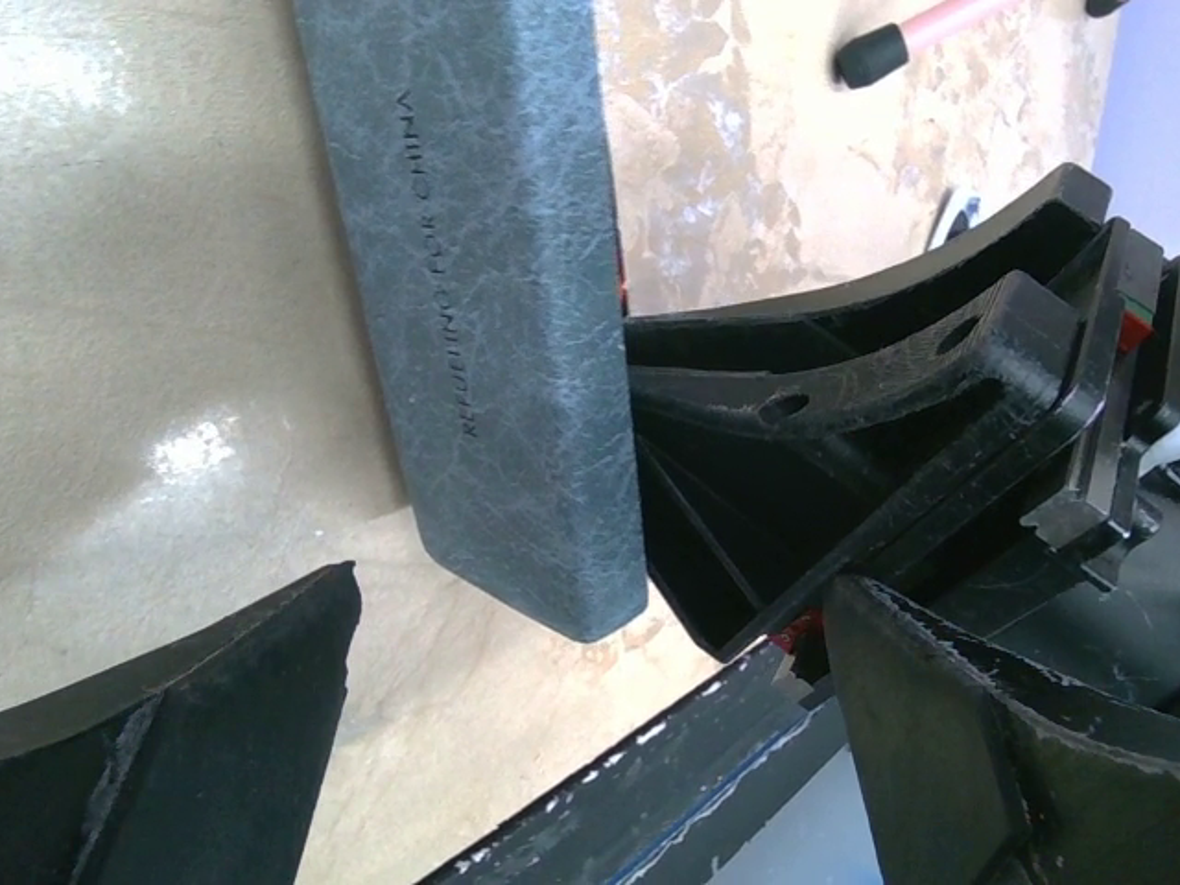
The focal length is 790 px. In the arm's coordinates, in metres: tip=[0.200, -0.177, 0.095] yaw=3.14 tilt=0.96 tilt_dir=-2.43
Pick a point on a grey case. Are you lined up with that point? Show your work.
Grey case: pixel (454, 83)
Spot straight below the gripper: (496, 541)
Offset right in the picture ≈ -0.012 m
Offset up in the picture ≈ 0.086 m
Picture right, in the arm's axes = (cos(yaw), sin(yaw)) = (cos(3.14), sin(3.14)) = (-1.000, 0.002)
Picture up, in the arm's axes = (-sin(yaw), cos(yaw)) = (-0.002, -1.000)
Move = offset right · picture right + offset up · picture up = -0.012 · (-1.000, 0.002) + 0.086 · (-0.002, -1.000) = (0.012, -0.086) m
Goal = tip + move = (0.200, -0.177) + (0.012, -0.086) = (0.212, -0.263) m
Distance to move = √(0.012² + (-0.086)²) = 0.087 m
Lined up (within 0.02 m)? 0.087 ≥ 0.02, so no
